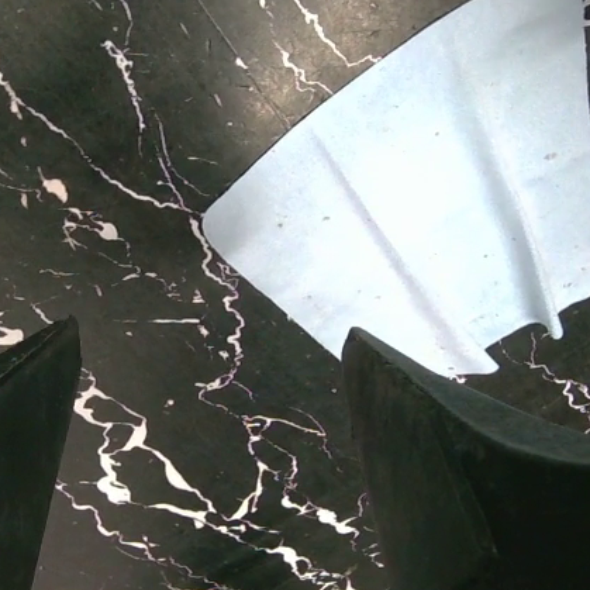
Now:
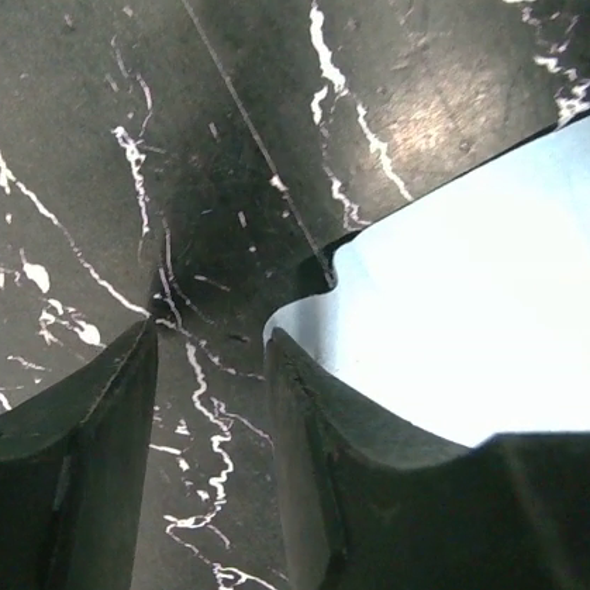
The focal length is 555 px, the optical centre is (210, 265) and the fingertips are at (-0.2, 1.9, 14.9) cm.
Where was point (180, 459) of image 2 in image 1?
[200, 327]
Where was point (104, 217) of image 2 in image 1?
[106, 122]
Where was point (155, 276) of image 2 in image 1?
[156, 165]
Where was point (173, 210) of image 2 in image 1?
[162, 103]
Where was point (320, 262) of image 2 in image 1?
[284, 123]
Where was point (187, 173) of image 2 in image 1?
[169, 69]
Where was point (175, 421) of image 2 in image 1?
[191, 293]
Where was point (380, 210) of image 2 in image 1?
[322, 70]
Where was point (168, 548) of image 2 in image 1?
[202, 413]
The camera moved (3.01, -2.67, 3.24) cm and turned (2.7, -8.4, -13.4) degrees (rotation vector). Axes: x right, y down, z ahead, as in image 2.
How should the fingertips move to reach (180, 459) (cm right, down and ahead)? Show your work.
In image 1: (200, 327)
Lens distortion: small
Without the rotation = (200, 327) rotated by (-2.7, 8.4, 13.4) degrees = (264, 359)
Disparity in y = 359 - 459 = -100 px
Pixels from centre = 359 - 265 = 94 px
Depth = (focal length · move down - pixels from centre · move ahead) / disparity = (555 · (-2.67) - 94 · 3.24) / (-100) = (-1481.85 - 304.56) / (-100) = -1786.41 / (-100) = 17.9 cm
Right of the camera = (x - centre x) · depth / focal length = (180 - 210) · 17.9 / 555 = -1.0 cm
Down from the camera = (y - centre y) · depth / focal length = (459 - 265) · 17.9 / 555 = 6.3 cm
Offset = (right, down, depth) - fingertips = (-1.0, 6.3, 17.9) - (-0.2, 1.9, 14.9) = (-0.8, 4.4, 3.0) cm
Would closing now pinch that exact spot? no
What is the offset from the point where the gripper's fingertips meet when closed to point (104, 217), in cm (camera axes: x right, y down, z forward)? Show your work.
In image 1: (106, 122)
Lens distortion: small
Without the rotation = (106, 122) rotated by (-2.7, 8.4, 13.4) degrees = (220, 141)
Disparity in x = 220 - 104 = 116 px
Pixels from centre = 220 - 210 = 10 px
Depth = (focal length · move right - pixels from centre · move ahead) / disparity = (555 · 3.01 - 10 · 3.24) / 116 = (1670.55 - 32.4) / 116 = 1638.15 / 116 = 14.1 cm
Right of the camera = (x - centre x) · depth / focal length = (104 - 210) · 14.1 / 555 = -2.7 cm
Down from the camera = (y - centre y) · depth / focal length = (217 - 265) · 14.1 / 555 = -1.2 cm
Offset = (right, down, depth) - fingertips = (-2.7, -1.2, 14.1) - (-0.2, 1.9, 14.9) = (-2.5, -3.1, -0.8) cm
Would closing now pinch that exact spot? no
